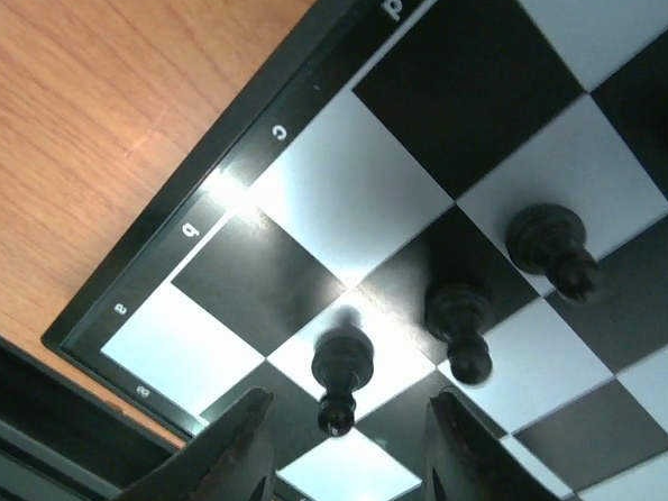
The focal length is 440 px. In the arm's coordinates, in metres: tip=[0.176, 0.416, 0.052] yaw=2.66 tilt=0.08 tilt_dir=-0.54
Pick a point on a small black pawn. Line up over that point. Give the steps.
Small black pawn: pixel (547, 234)
Going straight down, the gripper lands at: (355, 410)
Offset right in the image ≈ 0.037 m
Offset up in the image ≈ 0.039 m
Image right, in the arm's axes = (cos(yaw), sin(yaw)) = (cos(2.66), sin(2.66)) = (-0.886, 0.463)
Image up, in the arm's axes = (-sin(yaw), cos(yaw)) = (-0.463, -0.886)
Move = offset right * image right + offset up * image up = 0.037 * (-0.886, 0.463) + 0.039 * (-0.463, -0.886) = (-0.051, -0.017) m
Target = tip + move = (0.176, 0.416) + (-0.051, -0.017) = (0.125, 0.399) m
Length of the move = sqrt((-0.051)^2 + (-0.017)^2) = 0.054 m
Lined up before the move (within 0.02 m)? 0.054 >= 0.02, so no
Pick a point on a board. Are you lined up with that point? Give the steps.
Board: pixel (445, 110)
Going straight down, the gripper lands at: (355, 410)
Offset right in the image ≈ 0.016 m
Offset up in the image ≈ 0.062 m
Image right, in the arm's axes = (cos(yaw), sin(yaw)) = (cos(2.66), sin(2.66)) = (-0.886, 0.463)
Image up, in the arm's axes = (-sin(yaw), cos(yaw)) = (-0.463, -0.886)
Move = offset right * image right + offset up * image up = 0.016 * (-0.886, 0.463) + 0.062 * (-0.463, -0.886) = (-0.043, -0.048) m
Target = tip + move = (0.176, 0.416) + (-0.043, -0.048) = (0.133, 0.368) m
Length of the move = sqrt((-0.043)^2 + (-0.048)^2) = 0.064 m
Lined up (within 0.02 m)? 0.064 >= 0.02, so no
